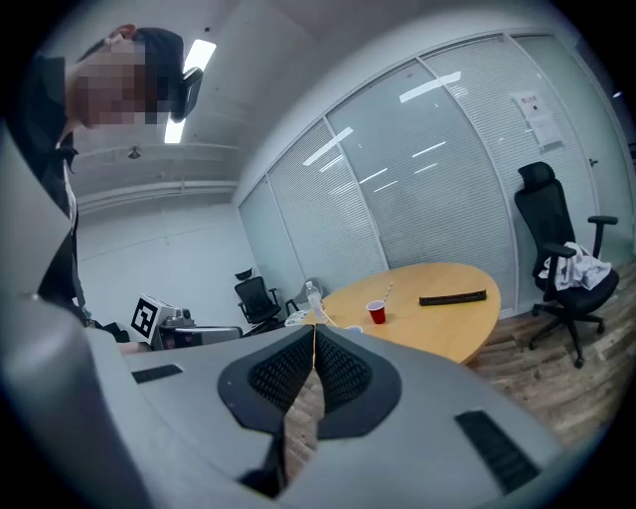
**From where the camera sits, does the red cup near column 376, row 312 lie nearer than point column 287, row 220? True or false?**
true

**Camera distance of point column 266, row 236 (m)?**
Somewhere near 2.31 m.

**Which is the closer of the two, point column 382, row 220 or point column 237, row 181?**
Point column 382, row 220 is nearer.

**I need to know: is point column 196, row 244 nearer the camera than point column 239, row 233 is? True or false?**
true

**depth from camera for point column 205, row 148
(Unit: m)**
It's roughly 1.99 m from the lens.

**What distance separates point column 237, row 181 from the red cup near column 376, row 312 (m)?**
~3.07 m

